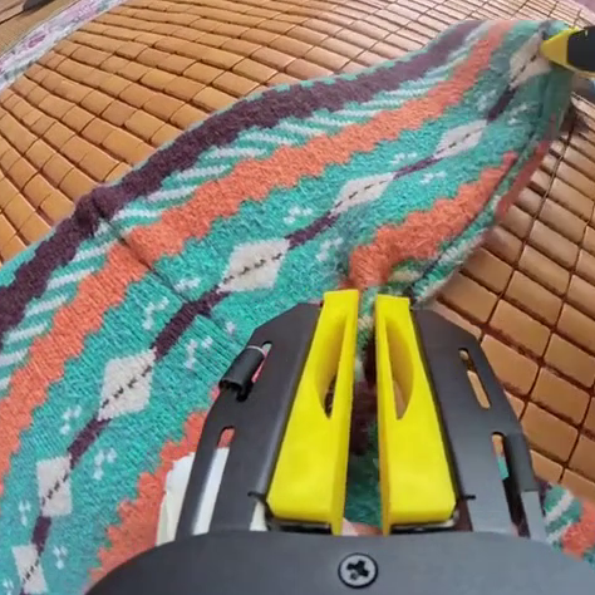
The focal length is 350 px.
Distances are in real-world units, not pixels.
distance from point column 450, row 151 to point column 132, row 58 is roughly 32.4 centimetres
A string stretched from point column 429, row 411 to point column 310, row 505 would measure 3.5 centimetres.
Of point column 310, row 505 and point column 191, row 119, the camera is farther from point column 191, row 119.
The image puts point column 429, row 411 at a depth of 7.6 centimetres.
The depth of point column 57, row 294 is 18.4 centimetres.
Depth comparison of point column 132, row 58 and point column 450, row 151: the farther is point column 132, row 58.
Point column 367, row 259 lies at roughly 16.6 centimetres from the camera.
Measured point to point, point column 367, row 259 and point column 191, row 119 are 18.7 centimetres apart.
